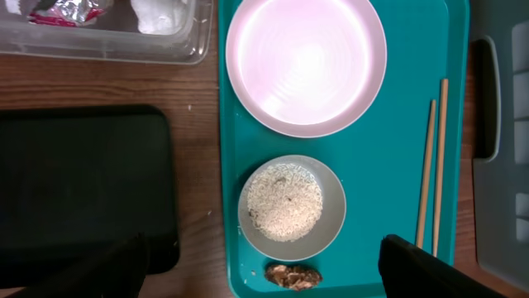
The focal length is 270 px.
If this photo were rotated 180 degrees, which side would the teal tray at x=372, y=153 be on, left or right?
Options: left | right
left
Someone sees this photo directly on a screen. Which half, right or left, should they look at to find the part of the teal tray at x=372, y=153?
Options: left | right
right
